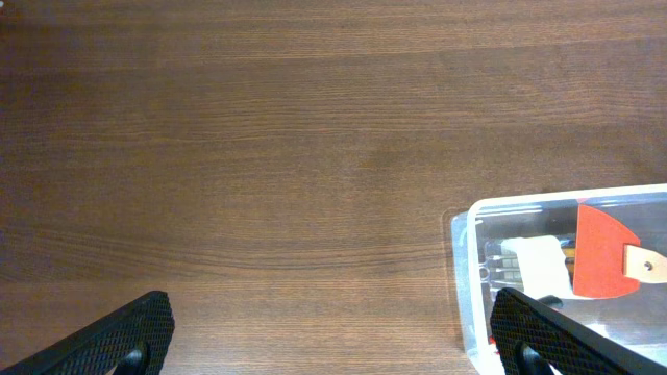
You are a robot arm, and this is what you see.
gripper advance to level with the orange scraper at (615, 265) (cm) = 21.1
side shift to align with the orange scraper at (615, 265) (cm; positive means left) = -29.6
wrist-cam vertical offset from the gripper axis to the container at (626, 318) (cm; count down as positive) = 22.3
the container at (626, 318) distance from viewpoint (cm) = 37.5
